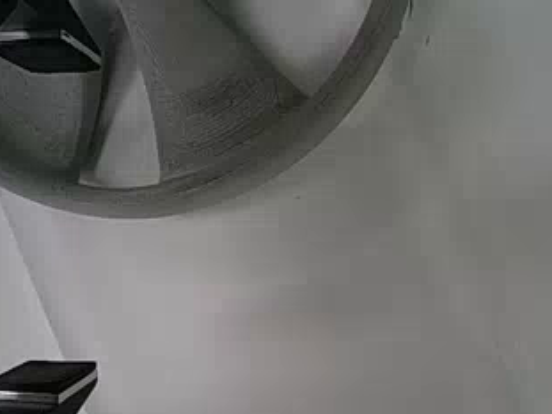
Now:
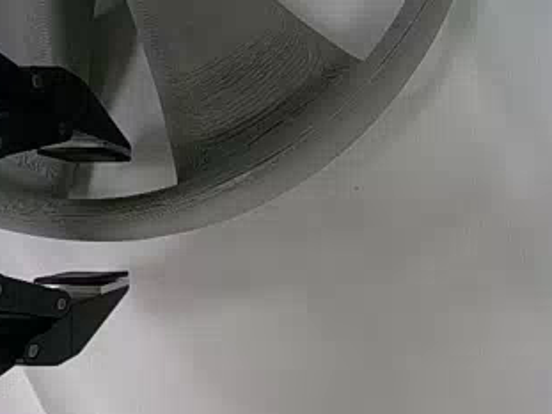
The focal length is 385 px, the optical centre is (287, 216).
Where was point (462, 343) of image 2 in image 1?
[361, 328]
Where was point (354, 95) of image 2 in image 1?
[285, 137]
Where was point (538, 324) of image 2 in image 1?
[422, 322]
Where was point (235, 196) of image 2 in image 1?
[193, 200]
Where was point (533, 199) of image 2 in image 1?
[435, 226]
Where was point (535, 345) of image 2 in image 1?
[416, 337]
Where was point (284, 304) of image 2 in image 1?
[232, 279]
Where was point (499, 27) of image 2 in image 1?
[433, 81]
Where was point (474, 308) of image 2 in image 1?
[375, 303]
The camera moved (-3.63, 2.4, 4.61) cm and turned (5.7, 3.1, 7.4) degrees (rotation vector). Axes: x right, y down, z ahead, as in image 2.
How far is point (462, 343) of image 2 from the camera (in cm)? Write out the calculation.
Same point in image 1: (361, 328)
Lens distortion: small
Without the rotation = (361, 328) rotated by (-5.7, -3.1, -7.4) degrees = (358, 360)
Parallax in x = 358 - 462 = -104 px
Pixels from centre = 358 - 287 = 71 px
Depth = (focal length * move right - pixels from centre * move ahead) / parallax = (385 * (-3.63) - 71 * 4.61) / (-104) = (-1397.55 - 327.31) / (-104) = -1724.86 / (-104) = 16.6 cm
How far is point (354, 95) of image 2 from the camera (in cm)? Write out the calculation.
Same point in image 1: (285, 137)
Lens distortion: small
Without the rotation = (285, 137) rotated by (-5.7, -3.1, -7.4) degrees = (257, 178)
Parallax in x = 257 - 354 = -97 px
Pixels from centre = 257 - 287 = -30 px
Depth = (focal length * move right - pixels from centre * move ahead) / parallax = (385 * (-3.63) - (-30) * 4.61) / (-97) = (-1397.55 - (-138.3)) / (-97) = -1259.25 / (-97) = 13.0 cm
